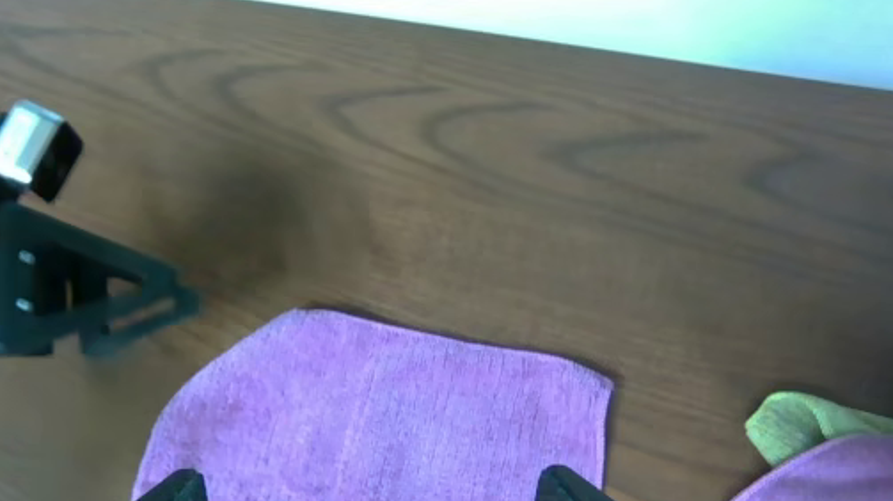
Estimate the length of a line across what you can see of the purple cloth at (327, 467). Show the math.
Real span ≈ 31.2 cm
Opposite edges: (141, 467), (602, 467)
Span in the image = 602 − 141 = 461 px
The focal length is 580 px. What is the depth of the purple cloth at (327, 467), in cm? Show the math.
Depth = focal length × real span ÷ span in the image = 580 × 31.2 ÷ 461 = 39.3 cm
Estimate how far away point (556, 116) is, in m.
0.45
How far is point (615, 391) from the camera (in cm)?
37.0
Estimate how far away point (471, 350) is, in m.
0.40
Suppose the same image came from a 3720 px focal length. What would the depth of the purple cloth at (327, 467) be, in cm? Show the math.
Depth = focal length × real span ÷ span in the image = 3720 × 31.2 ÷ 461 = 251.8 cm
